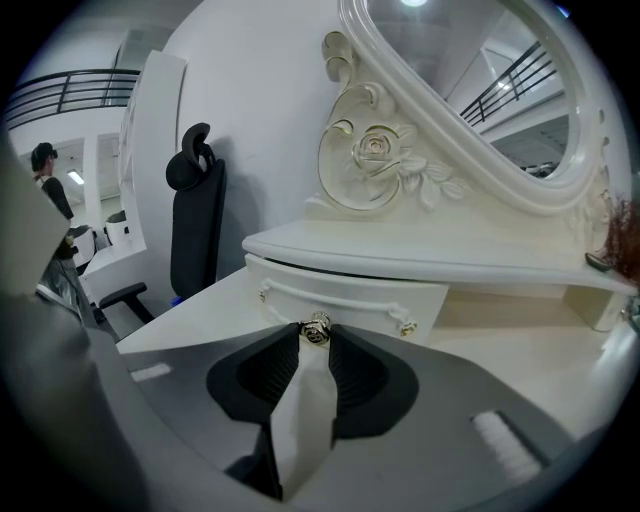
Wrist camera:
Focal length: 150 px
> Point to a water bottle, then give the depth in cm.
no water bottle in this image
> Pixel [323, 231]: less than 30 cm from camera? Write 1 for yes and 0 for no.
1
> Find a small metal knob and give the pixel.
[318, 328]
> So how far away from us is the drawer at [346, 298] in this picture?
11.1 cm
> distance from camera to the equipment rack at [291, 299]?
no equipment rack in view
